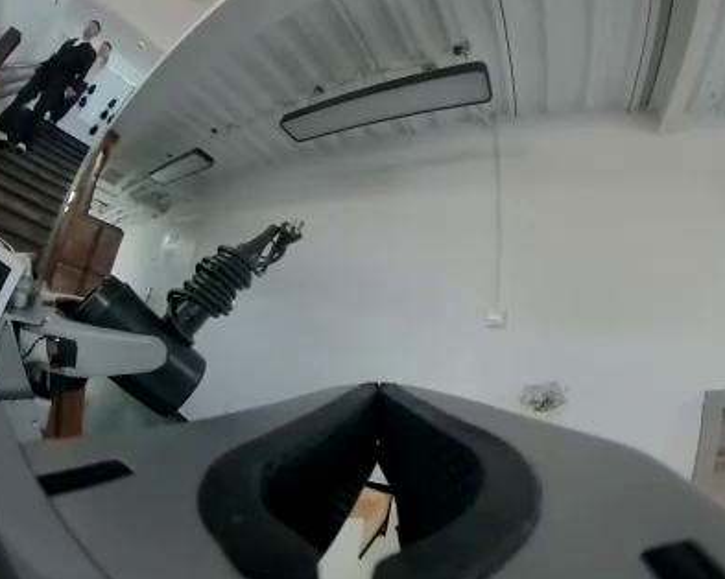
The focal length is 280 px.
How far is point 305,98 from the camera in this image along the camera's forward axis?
133.4cm

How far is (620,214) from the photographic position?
0.97m

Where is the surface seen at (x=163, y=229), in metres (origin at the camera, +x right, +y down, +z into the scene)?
(-2.175, -0.592, 2.676)

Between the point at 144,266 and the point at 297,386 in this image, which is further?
the point at 144,266

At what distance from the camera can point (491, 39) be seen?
34.32 inches

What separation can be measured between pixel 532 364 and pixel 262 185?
214.1 cm

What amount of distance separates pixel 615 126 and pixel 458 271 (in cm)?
123.6

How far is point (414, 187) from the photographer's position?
1.48 meters

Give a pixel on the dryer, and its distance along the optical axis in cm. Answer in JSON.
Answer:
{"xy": [178, 380], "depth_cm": 20.3}

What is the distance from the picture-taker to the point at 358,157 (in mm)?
1709

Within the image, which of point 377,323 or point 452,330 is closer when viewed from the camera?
point 452,330

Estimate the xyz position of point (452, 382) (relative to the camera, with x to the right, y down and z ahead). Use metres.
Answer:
(0.387, 0.414, 1.172)

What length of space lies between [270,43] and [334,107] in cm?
57.1

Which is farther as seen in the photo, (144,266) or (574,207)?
(144,266)

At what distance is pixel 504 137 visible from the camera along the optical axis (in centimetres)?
130.0

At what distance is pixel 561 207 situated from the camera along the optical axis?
110.3 cm

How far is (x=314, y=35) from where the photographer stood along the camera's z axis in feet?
3.14

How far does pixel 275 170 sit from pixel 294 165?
18.7cm
